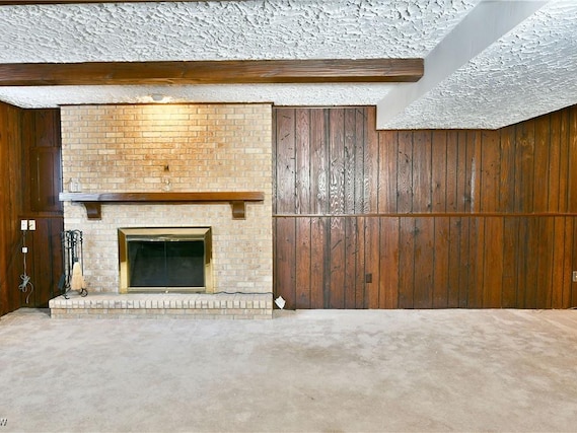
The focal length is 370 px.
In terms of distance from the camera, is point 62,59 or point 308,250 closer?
point 62,59

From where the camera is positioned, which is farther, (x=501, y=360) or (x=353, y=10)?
(x=501, y=360)

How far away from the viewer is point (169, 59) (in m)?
2.73

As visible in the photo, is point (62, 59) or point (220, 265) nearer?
point (62, 59)

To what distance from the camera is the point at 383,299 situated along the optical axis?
4352 mm

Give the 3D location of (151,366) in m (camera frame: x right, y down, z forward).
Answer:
(-1.02, 1.12, 2.76)

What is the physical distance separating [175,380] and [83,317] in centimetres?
188

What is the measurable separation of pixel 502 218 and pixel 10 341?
16.8 ft

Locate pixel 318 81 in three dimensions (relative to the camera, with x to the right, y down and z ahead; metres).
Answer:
(0.23, -1.02, 2.85)

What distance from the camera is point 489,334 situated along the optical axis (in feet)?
11.6

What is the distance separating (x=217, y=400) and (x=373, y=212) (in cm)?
271

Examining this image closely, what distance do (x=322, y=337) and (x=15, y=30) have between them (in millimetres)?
3209

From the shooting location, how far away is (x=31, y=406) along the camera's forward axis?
7.34 feet

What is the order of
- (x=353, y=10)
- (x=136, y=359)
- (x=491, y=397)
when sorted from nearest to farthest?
(x=353, y=10), (x=491, y=397), (x=136, y=359)

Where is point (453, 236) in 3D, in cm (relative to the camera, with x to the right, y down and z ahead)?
(188, 23, 435)

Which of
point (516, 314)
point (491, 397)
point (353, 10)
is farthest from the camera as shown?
point (516, 314)

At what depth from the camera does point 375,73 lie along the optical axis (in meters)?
2.78

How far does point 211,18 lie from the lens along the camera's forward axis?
6.94 feet

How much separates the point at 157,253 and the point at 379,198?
2580 mm

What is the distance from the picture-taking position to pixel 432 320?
391 centimetres

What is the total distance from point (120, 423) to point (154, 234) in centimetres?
232

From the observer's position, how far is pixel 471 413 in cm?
225

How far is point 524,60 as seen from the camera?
213 cm
